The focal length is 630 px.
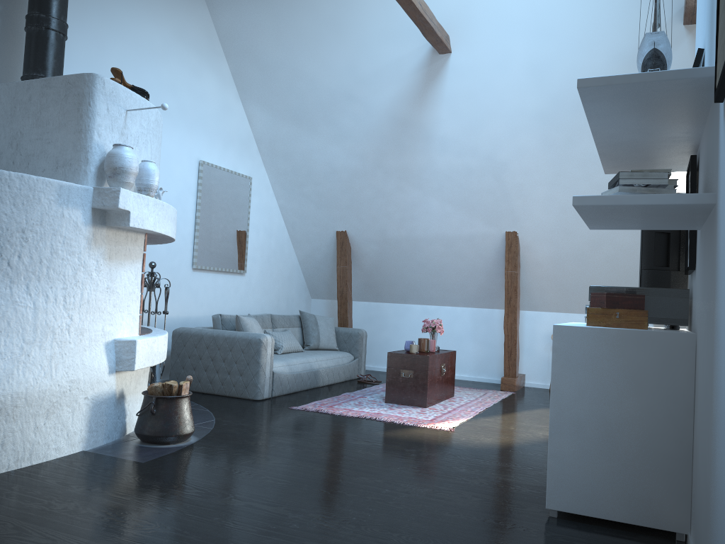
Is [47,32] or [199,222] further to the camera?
[199,222]

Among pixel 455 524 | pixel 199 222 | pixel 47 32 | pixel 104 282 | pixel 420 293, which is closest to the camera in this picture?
pixel 455 524

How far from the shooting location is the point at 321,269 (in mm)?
8809

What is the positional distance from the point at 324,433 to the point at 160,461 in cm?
131

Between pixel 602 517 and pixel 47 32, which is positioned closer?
pixel 602 517

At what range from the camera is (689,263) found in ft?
9.89

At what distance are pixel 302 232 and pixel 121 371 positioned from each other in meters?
4.60

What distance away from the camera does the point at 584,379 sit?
2.98 m

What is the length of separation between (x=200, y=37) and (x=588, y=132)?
423cm

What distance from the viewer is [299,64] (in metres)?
6.96

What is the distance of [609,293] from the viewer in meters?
3.02

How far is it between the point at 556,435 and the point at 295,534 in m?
1.31

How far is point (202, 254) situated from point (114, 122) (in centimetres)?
299

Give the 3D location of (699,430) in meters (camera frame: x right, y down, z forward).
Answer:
(1.33, 0.62, 2.48)

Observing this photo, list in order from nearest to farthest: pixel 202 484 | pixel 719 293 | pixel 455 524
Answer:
pixel 719 293, pixel 455 524, pixel 202 484

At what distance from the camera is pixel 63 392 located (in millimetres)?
3593

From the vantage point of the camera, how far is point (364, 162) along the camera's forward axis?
24.4 ft

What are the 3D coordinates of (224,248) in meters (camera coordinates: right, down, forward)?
(-1.61, -0.27, 7.28)

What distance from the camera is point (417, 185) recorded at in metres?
7.39

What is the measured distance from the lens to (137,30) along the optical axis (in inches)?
237

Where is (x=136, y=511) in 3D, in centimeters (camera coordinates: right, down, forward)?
(-100, 106, 279)

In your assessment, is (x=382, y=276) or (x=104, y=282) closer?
(x=104, y=282)

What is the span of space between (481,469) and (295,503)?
1315mm
